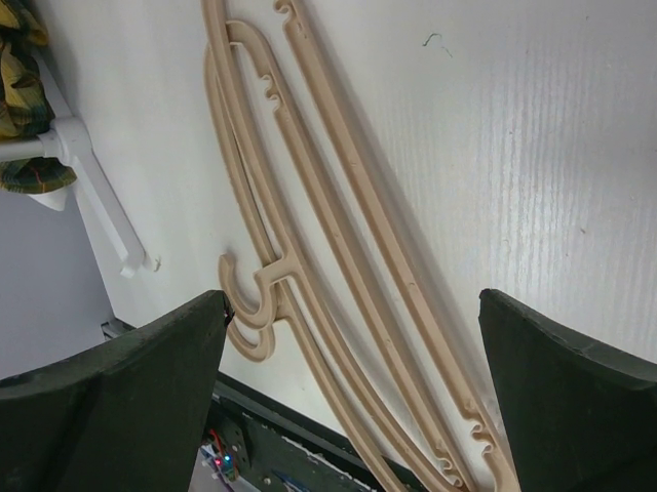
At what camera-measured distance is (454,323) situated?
267 mm

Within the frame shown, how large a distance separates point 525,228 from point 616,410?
0.530 feet

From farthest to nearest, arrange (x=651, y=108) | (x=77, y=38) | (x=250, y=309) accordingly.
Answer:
(x=77, y=38) → (x=250, y=309) → (x=651, y=108)

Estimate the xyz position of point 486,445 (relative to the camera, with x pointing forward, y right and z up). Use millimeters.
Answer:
(280, 102, -130)

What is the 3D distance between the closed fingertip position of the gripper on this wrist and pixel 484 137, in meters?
0.121

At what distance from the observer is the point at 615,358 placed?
8.5 centimetres

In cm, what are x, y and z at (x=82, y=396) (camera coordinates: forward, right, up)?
(7.4, -4.0, -2.4)

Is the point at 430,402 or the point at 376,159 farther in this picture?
the point at 430,402

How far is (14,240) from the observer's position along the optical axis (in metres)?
0.691

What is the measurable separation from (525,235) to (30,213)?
733 mm

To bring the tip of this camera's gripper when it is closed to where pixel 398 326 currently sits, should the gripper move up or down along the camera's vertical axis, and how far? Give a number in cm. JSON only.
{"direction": "down", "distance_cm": 3.8}

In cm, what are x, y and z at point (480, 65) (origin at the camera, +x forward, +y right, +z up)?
(20.7, 7.3, 8.7)

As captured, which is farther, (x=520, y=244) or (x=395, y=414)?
(x=395, y=414)

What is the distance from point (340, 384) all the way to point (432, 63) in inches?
10.24

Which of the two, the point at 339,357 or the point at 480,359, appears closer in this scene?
the point at 480,359

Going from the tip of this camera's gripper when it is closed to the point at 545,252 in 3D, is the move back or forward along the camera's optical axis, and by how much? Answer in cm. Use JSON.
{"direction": "forward", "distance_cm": 6.5}

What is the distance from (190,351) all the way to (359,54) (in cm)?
19.9

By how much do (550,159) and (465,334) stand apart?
0.116m

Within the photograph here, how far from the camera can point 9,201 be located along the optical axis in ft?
2.231

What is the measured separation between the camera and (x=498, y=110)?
0.208m

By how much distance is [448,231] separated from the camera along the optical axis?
249 mm

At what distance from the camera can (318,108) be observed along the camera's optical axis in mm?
282

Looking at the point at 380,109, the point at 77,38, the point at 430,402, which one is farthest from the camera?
the point at 77,38

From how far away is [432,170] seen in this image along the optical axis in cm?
24.4

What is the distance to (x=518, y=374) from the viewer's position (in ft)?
0.367

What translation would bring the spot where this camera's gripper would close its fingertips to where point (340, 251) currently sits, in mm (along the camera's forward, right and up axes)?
(161, 1, 13)

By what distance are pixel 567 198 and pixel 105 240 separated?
0.606 m
